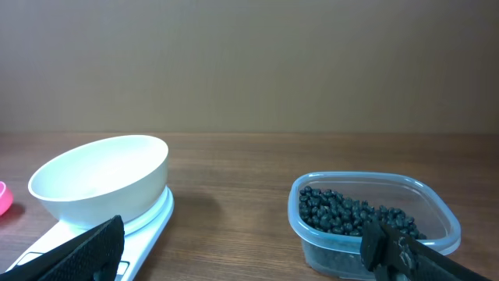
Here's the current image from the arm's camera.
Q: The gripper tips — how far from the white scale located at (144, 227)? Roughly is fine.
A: 28 cm
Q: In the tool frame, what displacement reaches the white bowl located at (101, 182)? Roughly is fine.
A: 23 cm to the left, 15 cm down and 25 cm forward
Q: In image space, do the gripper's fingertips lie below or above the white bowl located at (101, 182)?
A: below
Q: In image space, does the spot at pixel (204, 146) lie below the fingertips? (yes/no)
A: no
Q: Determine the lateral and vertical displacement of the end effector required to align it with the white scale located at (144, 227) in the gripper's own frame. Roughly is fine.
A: 13 cm to the left and 17 cm down
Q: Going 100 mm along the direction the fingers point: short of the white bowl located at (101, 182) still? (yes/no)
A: yes
